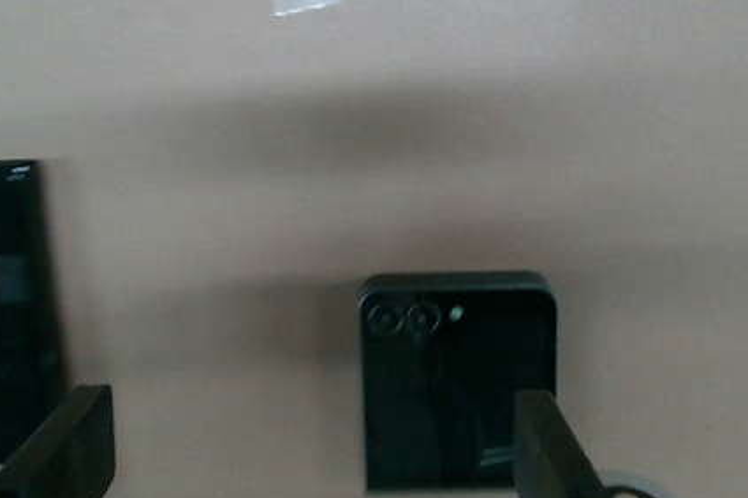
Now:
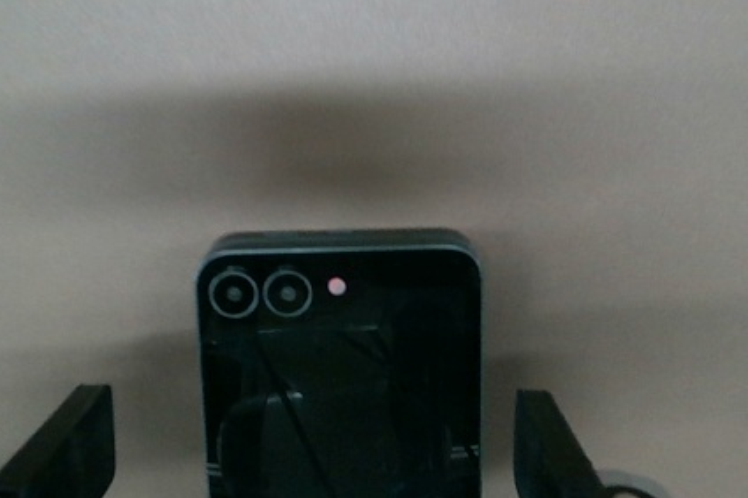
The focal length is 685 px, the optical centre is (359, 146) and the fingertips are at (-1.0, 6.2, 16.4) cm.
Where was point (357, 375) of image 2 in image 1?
[472, 370]
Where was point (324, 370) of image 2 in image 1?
[448, 368]
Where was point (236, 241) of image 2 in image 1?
[384, 280]
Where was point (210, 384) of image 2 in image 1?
[369, 378]
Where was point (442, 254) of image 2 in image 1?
[530, 292]
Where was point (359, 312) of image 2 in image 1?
[472, 329]
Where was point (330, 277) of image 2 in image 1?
[451, 307]
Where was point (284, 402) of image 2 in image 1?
[420, 390]
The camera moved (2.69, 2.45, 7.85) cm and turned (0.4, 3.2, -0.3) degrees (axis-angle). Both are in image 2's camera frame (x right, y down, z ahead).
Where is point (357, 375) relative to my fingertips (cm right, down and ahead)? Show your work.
In image 1: (472, 370)
Lens distortion: small
With the camera's turn undone = (472, 370) rotated by (-0.4, -3.2, 0.3) degrees = (432, 374)
Parallax in x = 432 - 357 = 75 px
Pixels from centre = 432 - 359 = 73 px
Depth = (focal length * move right - pixels from centre * move ahead) / parallax = (685 * 2.69 - 73 * 7.85) / 75 = (1842.65 - 573.05) / 75 = 1269.6 / 75 = 16.9 cm
Right of the camera = (x - centre x) * depth / focal length = (357 - 359) * 16.9 / 685 = 0.0 cm
Down from the camera = (y - centre y) * depth / focal length = (375 - 146) * 16.9 / 685 = 5.6 cm
From the fingertips = (right, down, depth) - fingertips = (0.0, 5.6, 16.9) - (-1.0, 6.2, 16.4) = (1.0, -0.6, 0.5) cm
Between the fingers? maybe
